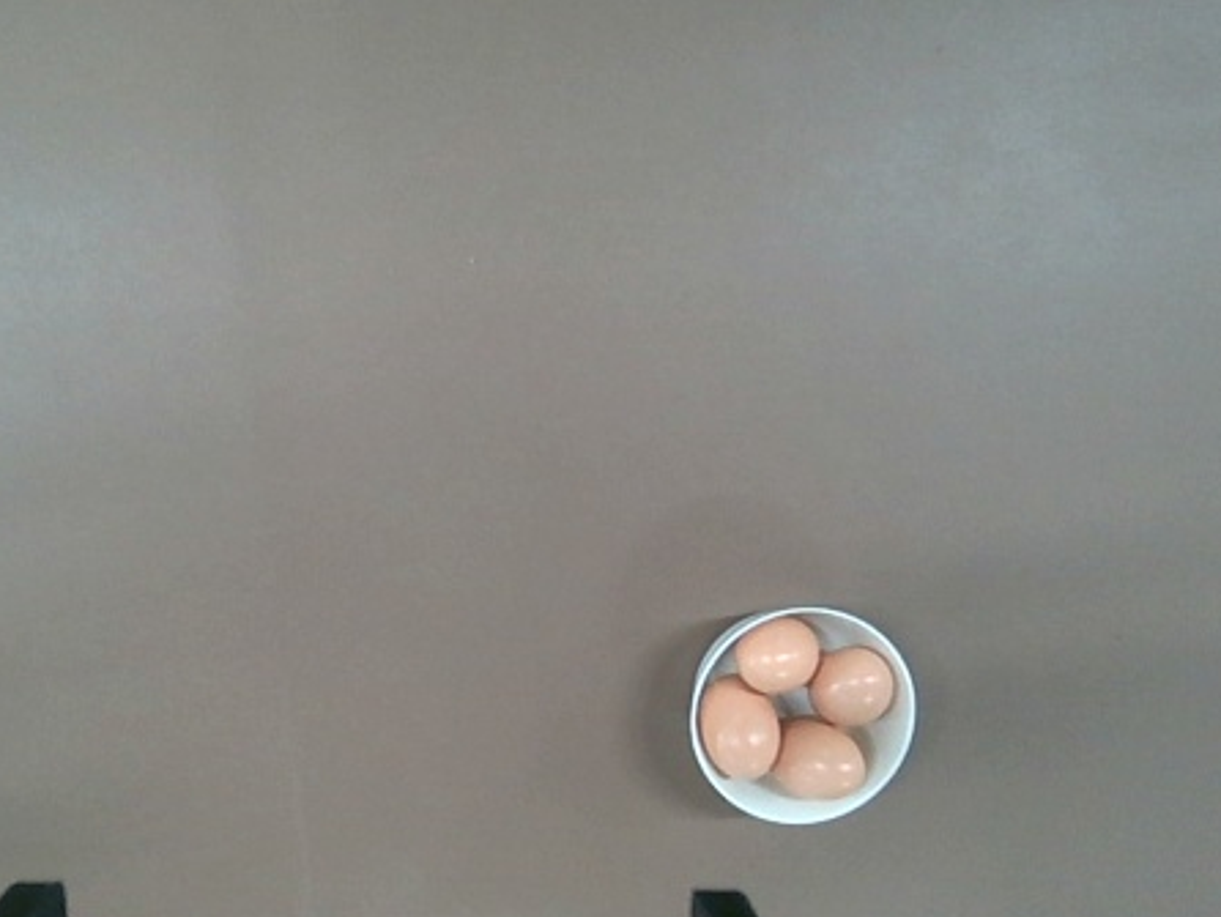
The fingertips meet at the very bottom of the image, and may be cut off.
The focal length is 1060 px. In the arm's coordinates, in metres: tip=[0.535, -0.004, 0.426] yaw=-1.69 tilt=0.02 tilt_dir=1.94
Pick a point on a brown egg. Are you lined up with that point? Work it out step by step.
Brown egg: at (740, 726)
Spot straight below the gripper: (442, 540)
Offset right in the picture ≈ 0.155 m
Offset up in the picture ≈ -0.093 m
Picture right, in the arm's axes = (cos(yaw), sin(yaw)) = (cos(-1.69), sin(-1.69)) = (-0.119, -0.993)
Picture up, in the arm's axes = (-sin(yaw), cos(yaw)) = (0.993, -0.119)
Move = offset right · picture right + offset up · picture up = 0.155 · (-0.119, -0.993) + (-0.093) · (0.993, -0.119) = (-0.111, -0.143) m
Target = tip + move = (0.535, -0.004) + (-0.111, -0.143) = (0.424, -0.147) m
Distance to move = √((-0.111)² + (-0.143)²) = 0.181 m
Lined up (within 0.02 m)? 0.181 ≥ 0.02, so no
